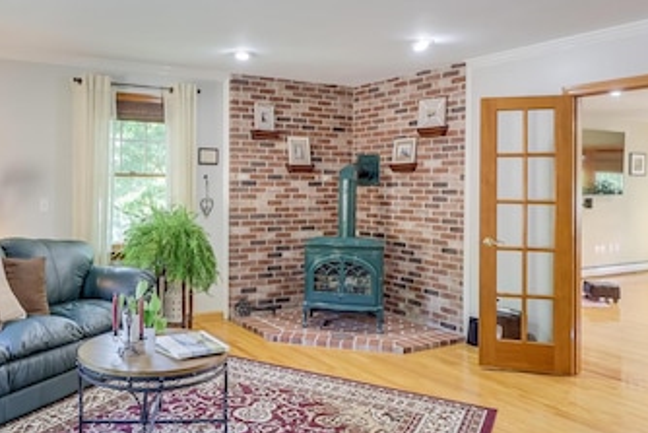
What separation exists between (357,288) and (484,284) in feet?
3.87

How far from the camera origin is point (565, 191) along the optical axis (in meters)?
4.38

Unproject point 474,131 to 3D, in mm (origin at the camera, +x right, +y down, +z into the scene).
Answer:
(1202, -724, 5011)

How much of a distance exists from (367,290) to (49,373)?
2.97m

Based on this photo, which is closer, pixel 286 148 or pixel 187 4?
pixel 187 4

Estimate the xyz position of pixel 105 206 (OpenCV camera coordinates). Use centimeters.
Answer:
(-187, -8, 461)

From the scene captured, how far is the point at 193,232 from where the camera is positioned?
4.50 metres

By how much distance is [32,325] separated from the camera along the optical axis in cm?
304

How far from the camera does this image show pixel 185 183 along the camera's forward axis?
5036 millimetres

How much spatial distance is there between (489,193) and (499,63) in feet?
3.51

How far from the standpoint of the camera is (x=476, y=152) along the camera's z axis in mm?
5021

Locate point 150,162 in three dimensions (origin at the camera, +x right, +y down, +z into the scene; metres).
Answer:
(-1.60, -0.50, 4.99)

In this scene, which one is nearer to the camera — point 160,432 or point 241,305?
point 160,432

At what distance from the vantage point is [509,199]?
181 inches

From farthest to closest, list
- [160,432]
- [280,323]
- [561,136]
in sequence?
[280,323]
[561,136]
[160,432]

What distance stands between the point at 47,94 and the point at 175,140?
3.86 feet

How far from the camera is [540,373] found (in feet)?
14.6

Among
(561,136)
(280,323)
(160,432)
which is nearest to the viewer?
(160,432)

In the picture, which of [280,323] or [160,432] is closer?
[160,432]

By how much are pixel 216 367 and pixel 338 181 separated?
3342 millimetres

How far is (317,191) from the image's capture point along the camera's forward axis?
19.7ft

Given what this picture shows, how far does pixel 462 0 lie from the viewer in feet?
10.9

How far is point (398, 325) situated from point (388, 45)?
2493 millimetres
